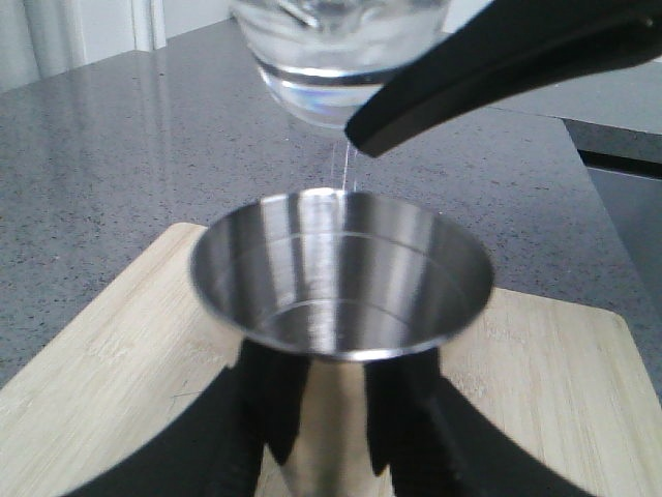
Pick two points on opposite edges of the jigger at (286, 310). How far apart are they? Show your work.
Actual span ≈ 4.3 cm
Endpoints: (192, 258), (425, 387)
Span in pixels = √((425 - 192)² + (387 - 258)²) = 266 px
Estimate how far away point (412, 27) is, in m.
0.12
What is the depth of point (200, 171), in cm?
44.7
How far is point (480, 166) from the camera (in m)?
0.53
